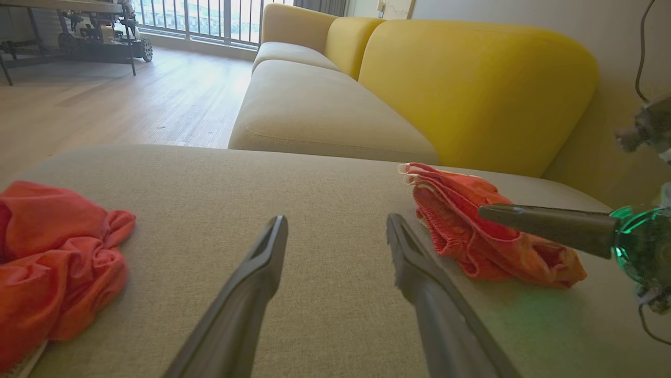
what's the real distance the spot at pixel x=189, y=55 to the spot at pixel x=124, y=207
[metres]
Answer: 3.486 m
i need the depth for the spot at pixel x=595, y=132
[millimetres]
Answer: 659 mm
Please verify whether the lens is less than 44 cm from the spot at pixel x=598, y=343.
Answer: Yes
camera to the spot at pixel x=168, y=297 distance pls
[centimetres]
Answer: 18.7 cm
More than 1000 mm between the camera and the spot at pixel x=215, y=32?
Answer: Yes
